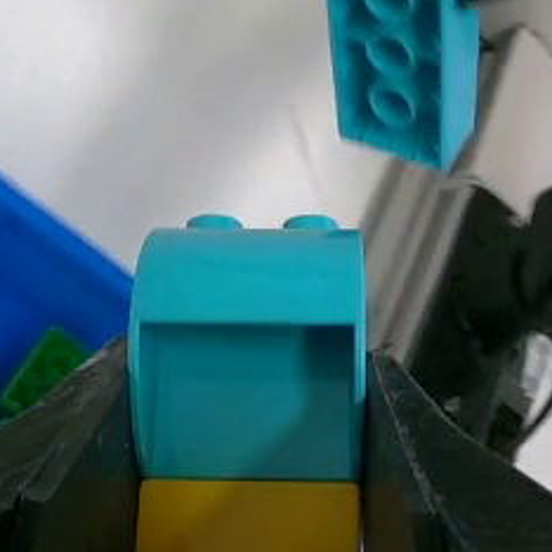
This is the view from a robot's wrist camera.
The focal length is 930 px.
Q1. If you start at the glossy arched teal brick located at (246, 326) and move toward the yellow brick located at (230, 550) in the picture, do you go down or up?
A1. down

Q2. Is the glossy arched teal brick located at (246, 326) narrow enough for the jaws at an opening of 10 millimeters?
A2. Nope.

